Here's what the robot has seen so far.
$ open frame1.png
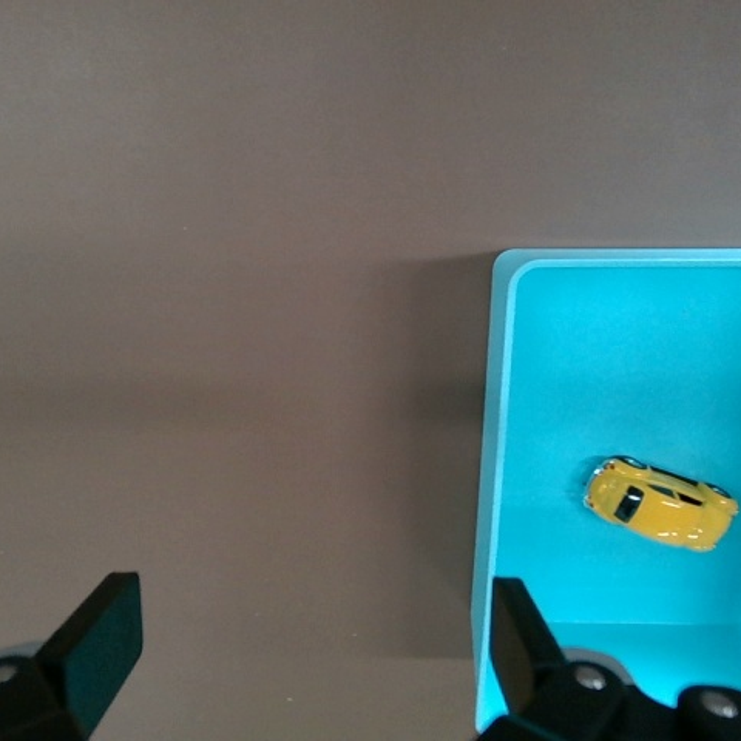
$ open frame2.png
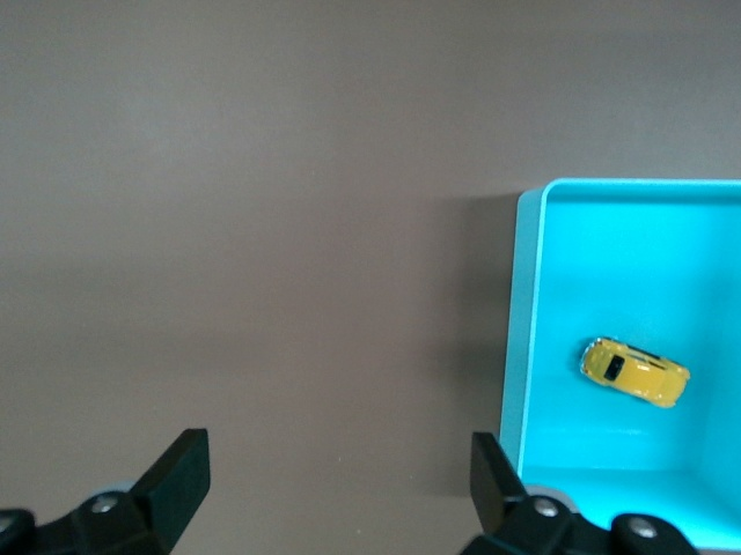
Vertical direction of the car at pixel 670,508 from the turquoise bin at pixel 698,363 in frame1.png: down
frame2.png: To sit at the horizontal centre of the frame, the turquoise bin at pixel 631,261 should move left.
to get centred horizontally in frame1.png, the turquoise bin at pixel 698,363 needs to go left.
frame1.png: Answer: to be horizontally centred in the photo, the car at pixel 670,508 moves left.
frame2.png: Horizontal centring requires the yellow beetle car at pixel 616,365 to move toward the left.
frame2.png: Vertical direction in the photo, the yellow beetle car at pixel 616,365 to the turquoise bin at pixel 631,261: up.
